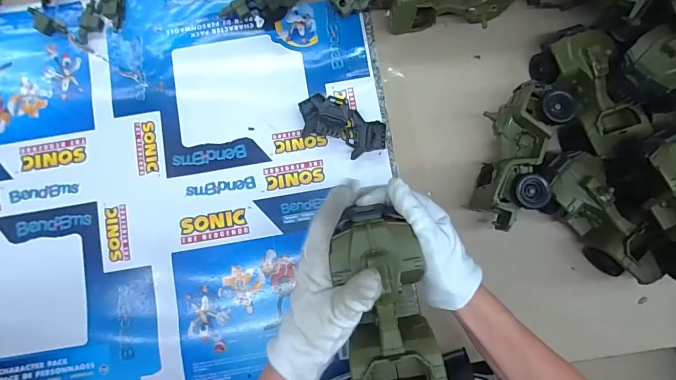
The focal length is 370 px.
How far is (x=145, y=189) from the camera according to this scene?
1.753 feet

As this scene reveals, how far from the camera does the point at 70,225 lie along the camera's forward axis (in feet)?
1.746

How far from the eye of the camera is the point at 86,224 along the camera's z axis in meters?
0.532

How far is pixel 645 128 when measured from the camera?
1.514 ft

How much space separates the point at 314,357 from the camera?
31.4 cm

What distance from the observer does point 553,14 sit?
0.558m

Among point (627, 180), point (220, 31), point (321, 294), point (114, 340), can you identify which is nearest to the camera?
point (321, 294)

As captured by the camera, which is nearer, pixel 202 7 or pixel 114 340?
pixel 114 340

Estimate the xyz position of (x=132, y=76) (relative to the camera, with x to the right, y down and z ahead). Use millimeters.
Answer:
(-306, -169, 551)

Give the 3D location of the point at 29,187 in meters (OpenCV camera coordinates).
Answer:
(-0.445, -0.003, 0.536)

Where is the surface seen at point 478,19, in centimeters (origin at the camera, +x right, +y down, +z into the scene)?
(19.6, -23.9, 51.9)

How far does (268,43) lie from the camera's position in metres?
0.558

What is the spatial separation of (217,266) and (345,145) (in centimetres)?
24.9

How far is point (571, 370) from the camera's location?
306 millimetres

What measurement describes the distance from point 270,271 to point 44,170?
1.188 feet

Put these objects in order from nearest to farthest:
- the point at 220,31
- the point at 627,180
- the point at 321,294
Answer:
the point at 321,294 < the point at 627,180 < the point at 220,31

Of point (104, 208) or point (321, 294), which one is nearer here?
point (321, 294)

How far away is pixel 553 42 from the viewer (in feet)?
1.621

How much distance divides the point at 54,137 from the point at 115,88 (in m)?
0.111

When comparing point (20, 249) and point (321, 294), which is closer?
point (321, 294)

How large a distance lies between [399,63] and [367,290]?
1.278 ft

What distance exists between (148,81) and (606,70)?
625 mm

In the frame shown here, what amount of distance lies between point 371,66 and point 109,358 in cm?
54.9
